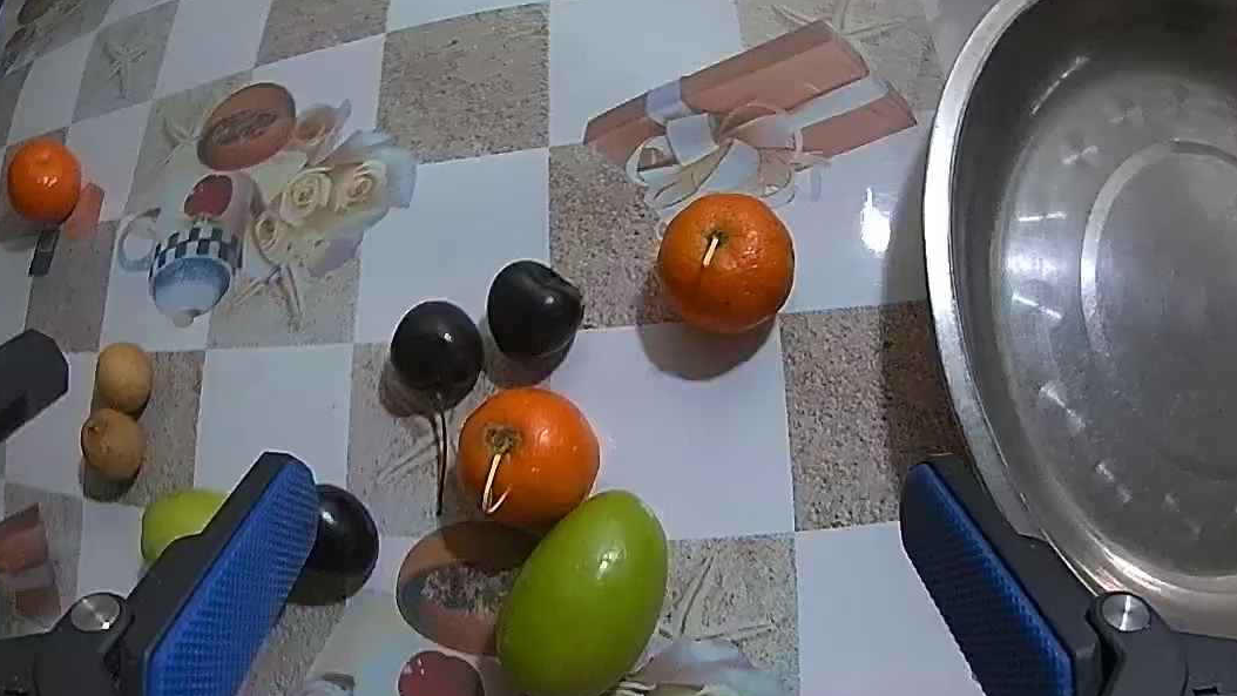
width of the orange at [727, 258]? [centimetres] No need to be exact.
Somewhere near 3cm.
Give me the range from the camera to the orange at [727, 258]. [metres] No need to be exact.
0.18m from the camera.
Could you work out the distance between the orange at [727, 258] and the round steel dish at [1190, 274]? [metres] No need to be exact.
About 0.16m.
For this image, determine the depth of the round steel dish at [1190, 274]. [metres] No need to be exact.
0.17m.
